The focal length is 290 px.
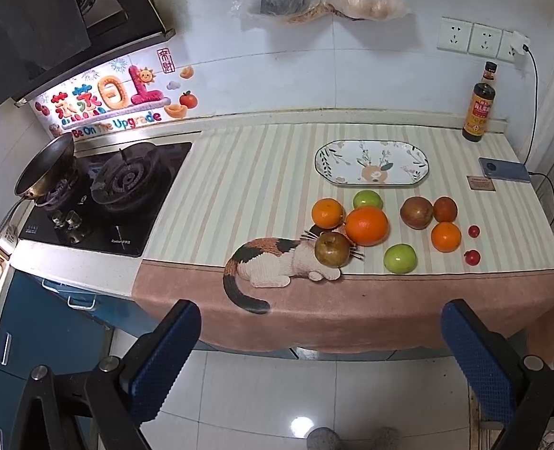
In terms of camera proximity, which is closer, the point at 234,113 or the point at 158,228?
the point at 158,228

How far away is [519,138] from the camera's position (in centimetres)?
67.6

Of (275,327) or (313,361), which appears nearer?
(275,327)

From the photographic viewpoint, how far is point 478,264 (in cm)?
47.9

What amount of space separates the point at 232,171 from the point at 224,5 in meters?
0.432

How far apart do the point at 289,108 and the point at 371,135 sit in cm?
24.8

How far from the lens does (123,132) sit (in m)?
0.940

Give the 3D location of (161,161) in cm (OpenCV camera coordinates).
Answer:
(-35.6, -18.7, 83.1)

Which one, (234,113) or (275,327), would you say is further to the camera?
(234,113)

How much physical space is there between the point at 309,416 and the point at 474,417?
0.704 m

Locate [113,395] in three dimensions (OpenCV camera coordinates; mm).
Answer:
(-47, 46, 61)

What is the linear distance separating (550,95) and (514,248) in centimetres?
42.8

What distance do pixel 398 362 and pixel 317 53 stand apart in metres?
1.174

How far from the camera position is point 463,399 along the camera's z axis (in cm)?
88.2

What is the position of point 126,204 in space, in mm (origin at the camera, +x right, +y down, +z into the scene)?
(-420, -53, 734)

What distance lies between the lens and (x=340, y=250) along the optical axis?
0.507m

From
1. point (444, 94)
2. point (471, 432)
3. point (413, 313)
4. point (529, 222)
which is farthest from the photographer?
point (471, 432)

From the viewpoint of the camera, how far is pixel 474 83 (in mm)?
594

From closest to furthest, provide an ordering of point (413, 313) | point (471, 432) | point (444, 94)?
point (413, 313)
point (444, 94)
point (471, 432)

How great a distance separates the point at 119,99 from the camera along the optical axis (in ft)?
2.700

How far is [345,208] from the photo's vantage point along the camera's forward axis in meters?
0.619

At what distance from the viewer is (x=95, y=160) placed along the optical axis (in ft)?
3.096

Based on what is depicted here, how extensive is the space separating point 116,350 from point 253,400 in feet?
2.621
